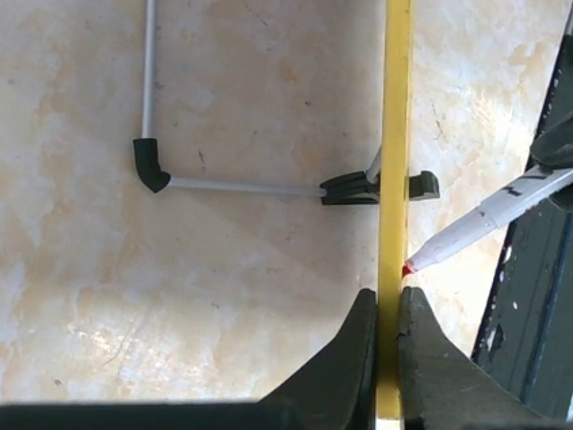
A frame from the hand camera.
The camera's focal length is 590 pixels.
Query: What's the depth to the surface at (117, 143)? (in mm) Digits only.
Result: 290
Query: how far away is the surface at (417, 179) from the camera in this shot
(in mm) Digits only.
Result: 351
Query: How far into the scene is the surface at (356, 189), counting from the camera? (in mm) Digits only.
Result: 342
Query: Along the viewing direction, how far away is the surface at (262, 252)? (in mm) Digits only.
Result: 322
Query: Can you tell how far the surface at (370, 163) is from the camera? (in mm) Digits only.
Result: 362
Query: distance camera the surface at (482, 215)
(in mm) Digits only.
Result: 168
